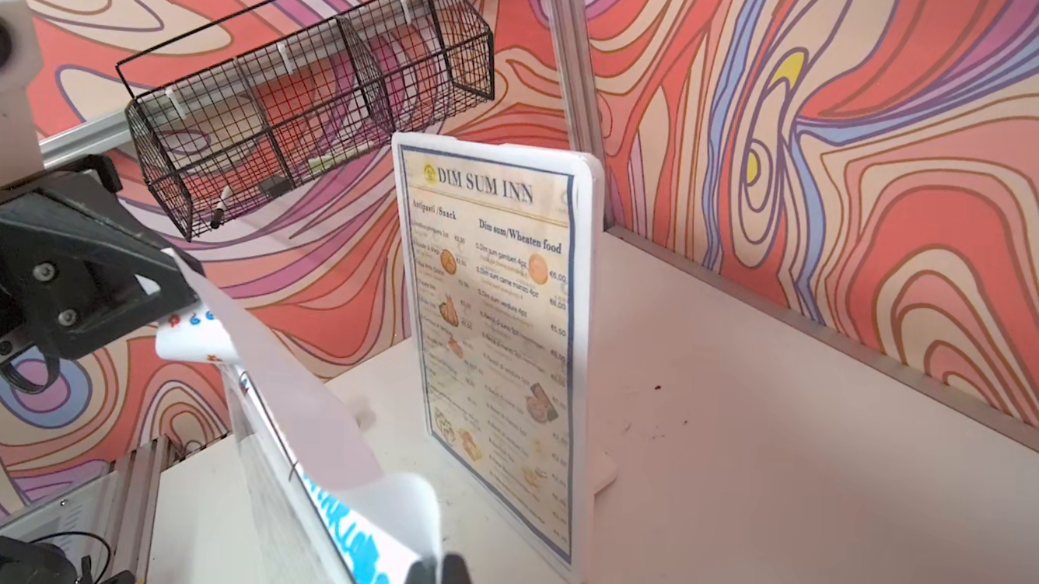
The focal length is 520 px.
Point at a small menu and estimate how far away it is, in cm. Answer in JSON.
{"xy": [486, 212], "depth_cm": 37.8}
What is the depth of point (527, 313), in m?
0.37
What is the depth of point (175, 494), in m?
0.64
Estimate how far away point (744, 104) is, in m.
0.55
